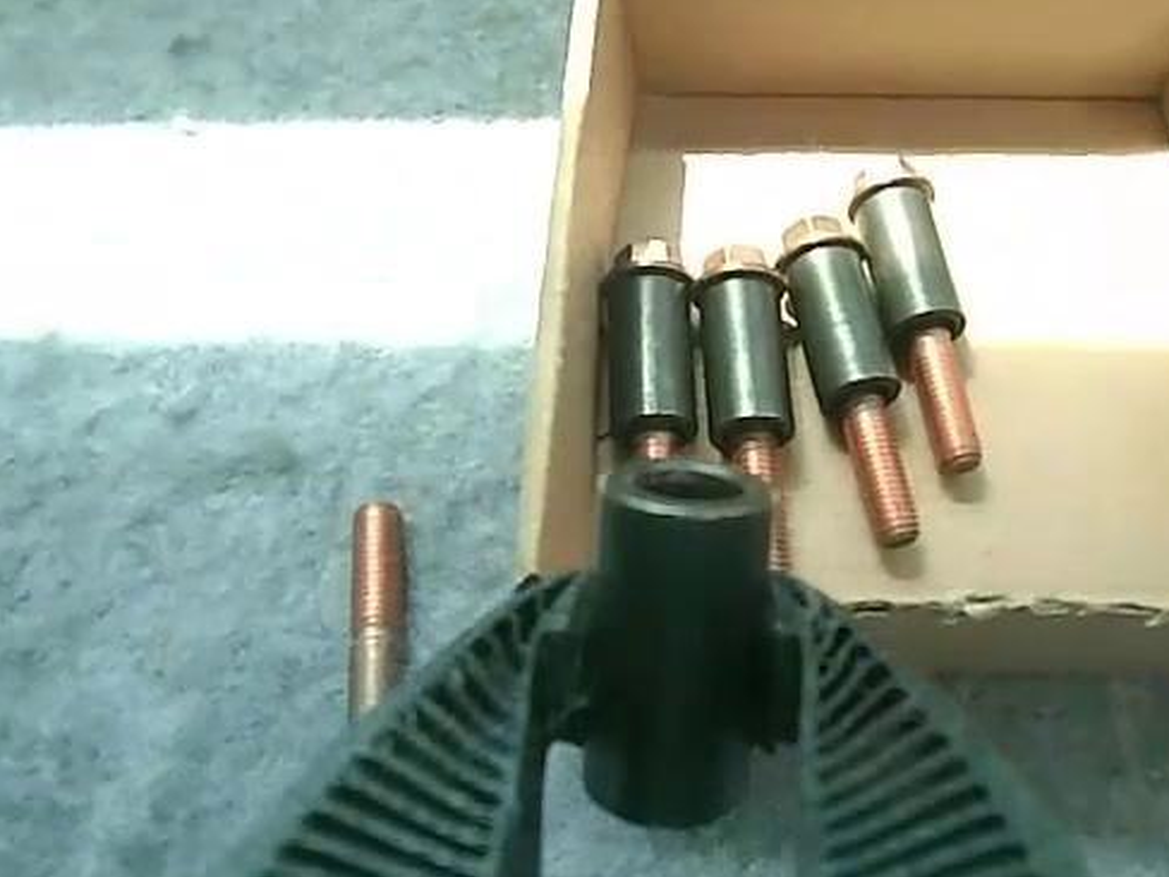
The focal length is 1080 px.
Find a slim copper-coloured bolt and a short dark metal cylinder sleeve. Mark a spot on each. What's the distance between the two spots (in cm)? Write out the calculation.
Slim copper-coloured bolt: at (865, 427), depth ≈ 22.2 cm
Short dark metal cylinder sleeve: at (681, 600), depth ≈ 11.4 cm
Offset across the image ≈ 3.6 cm
Depth offset = 22.2 - 11.4 = 10.8 cm
Straight-line distance = √(offset across the image² + depth offset²) = √(3.6² + 10.8²) = 11.4 cm
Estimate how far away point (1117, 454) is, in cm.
23.1
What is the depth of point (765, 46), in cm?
26.6
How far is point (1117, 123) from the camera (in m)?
0.278
